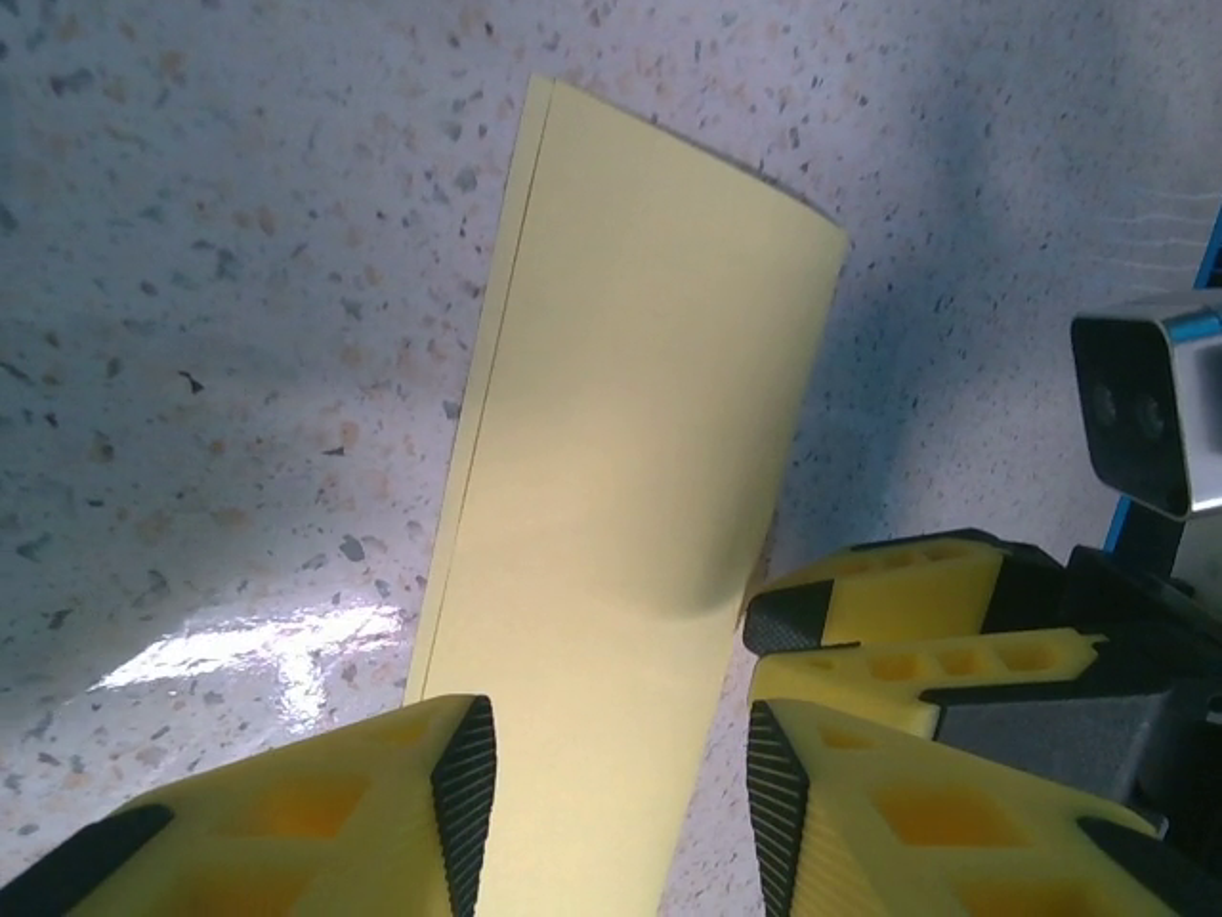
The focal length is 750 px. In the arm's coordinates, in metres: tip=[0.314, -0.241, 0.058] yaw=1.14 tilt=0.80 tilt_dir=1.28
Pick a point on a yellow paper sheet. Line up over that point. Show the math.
Yellow paper sheet: at (659, 287)
Spot straight below the gripper: (419, 589)
Gap right in the image: about 0.057 m
Gap up in the image: about 0.044 m
Image right, in the arm's axes = (cos(yaw), sin(yaw)) = (cos(1.14), sin(1.14)) = (0.418, 0.909)
Image up, in the arm's axes = (-sin(yaw), cos(yaw)) = (-0.909, 0.418)
Move = gap right * image right + gap up * image up = 0.057 * (0.418, 0.909) + 0.044 * (-0.909, 0.418) = (-0.016, 0.070) m
Goal = tip + move = (0.314, -0.241) + (-0.016, 0.070) = (0.298, -0.171) m
Length of the move = sqrt((-0.016)^2 + 0.070^2) = 0.072 m
Lined up before the move (within 0.02 m)? 0.072 >= 0.02, so no
